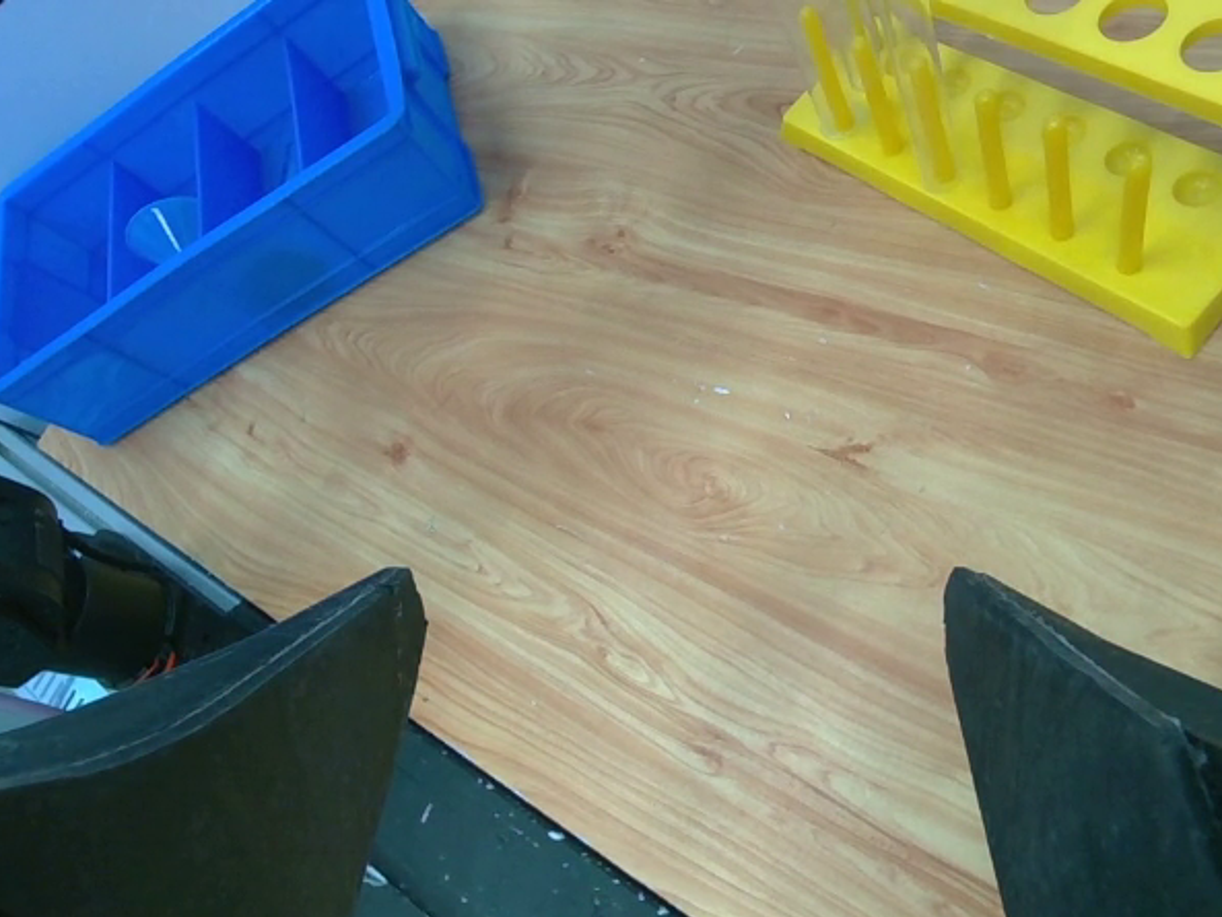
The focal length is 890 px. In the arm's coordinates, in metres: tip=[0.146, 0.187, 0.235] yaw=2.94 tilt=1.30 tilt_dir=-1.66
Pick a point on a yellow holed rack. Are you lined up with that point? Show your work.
Yellow holed rack: pixel (1051, 155)
Where the gripper would land if lowered vertically: (903, 747)
Gap right in the picture: about 0.090 m
Gap up in the picture: about 0.201 m
Picture right, in the arm's axes = (cos(yaw), sin(yaw)) = (cos(2.94), sin(2.94)) = (-0.980, 0.200)
Picture up, in the arm's axes = (-sin(yaw), cos(yaw)) = (-0.200, -0.980)
Move = gap right * picture right + gap up * picture up = 0.090 * (-0.980, 0.200) + 0.201 * (-0.200, -0.980) = (-0.128, -0.179) m
Target = tip + move = (0.146, 0.187) + (-0.128, -0.179) = (0.018, 0.008) m
Length of the move = sqrt((-0.128)^2 + (-0.179)^2) = 0.220 m
Lined up (within 0.02 m)? 0.220 >= 0.02, so no
